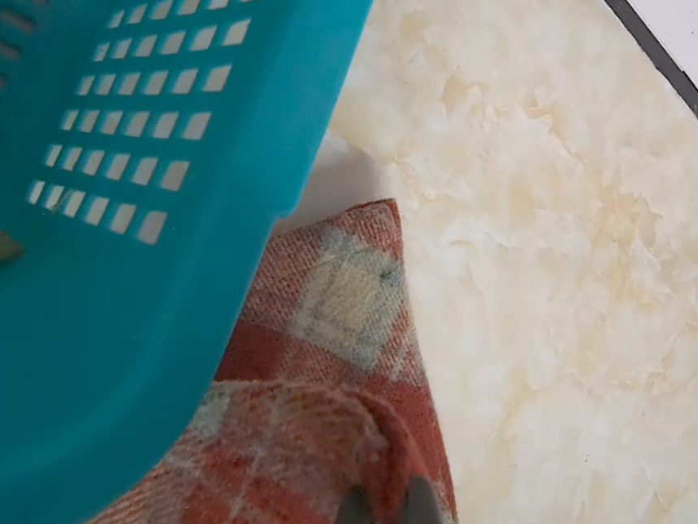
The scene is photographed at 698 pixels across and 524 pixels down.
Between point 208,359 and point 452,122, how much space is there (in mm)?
202

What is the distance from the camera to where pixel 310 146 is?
0.108m

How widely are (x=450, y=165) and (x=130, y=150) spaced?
176 millimetres

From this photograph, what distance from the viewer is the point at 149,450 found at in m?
0.096

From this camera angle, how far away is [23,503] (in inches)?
3.43

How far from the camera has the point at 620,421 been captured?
37.4 cm

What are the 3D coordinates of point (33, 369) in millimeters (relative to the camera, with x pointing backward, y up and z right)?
(-103, -17, -56)

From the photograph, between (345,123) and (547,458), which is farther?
(547,458)

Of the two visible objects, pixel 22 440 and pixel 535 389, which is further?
pixel 535 389

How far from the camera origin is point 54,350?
0.106m

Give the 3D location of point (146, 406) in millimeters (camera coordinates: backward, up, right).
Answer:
(-95, -22, -33)

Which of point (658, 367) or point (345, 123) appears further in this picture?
point (658, 367)

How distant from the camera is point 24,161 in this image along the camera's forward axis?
16.3cm

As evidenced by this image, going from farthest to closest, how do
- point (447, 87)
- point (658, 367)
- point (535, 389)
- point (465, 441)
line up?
1. point (658, 367)
2. point (535, 389)
3. point (465, 441)
4. point (447, 87)

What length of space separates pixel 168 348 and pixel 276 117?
43mm

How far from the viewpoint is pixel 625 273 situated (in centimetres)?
36.5

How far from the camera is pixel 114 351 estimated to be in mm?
99

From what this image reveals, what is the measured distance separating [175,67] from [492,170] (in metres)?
0.198

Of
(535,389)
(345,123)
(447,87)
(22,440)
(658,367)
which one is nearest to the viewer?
(22,440)

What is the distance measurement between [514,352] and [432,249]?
8.5 centimetres

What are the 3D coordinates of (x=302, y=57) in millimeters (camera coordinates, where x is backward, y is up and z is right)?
(-106, 38, -9)

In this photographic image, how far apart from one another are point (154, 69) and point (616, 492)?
38.6 centimetres

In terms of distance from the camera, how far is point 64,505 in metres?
0.090
